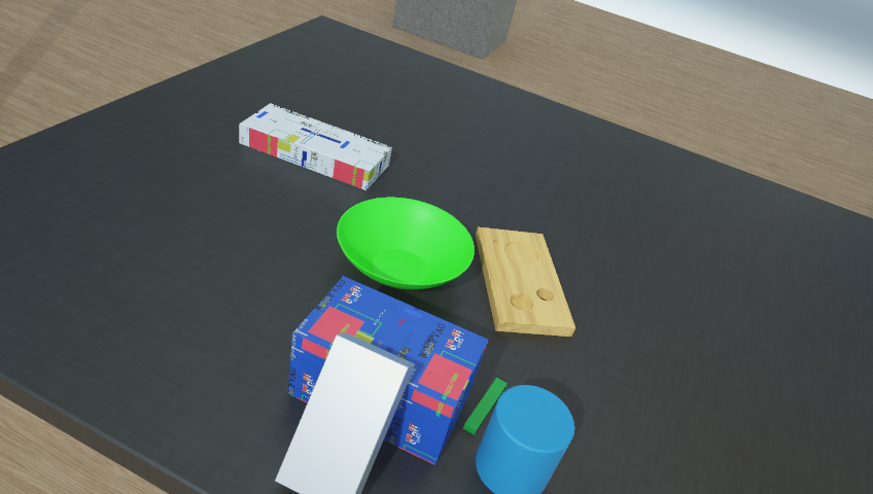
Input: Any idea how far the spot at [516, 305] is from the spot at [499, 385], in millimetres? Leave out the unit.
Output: 109
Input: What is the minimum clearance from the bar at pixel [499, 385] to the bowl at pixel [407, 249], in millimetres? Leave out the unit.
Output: 98
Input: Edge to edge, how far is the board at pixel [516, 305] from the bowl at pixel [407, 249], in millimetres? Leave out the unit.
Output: 34
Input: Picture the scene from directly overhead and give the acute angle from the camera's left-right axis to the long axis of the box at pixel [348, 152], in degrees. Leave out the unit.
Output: 19
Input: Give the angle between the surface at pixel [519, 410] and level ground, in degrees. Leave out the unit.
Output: 0
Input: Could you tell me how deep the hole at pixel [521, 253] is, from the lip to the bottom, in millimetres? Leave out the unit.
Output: 3
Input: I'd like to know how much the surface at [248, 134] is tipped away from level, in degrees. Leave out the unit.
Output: 90
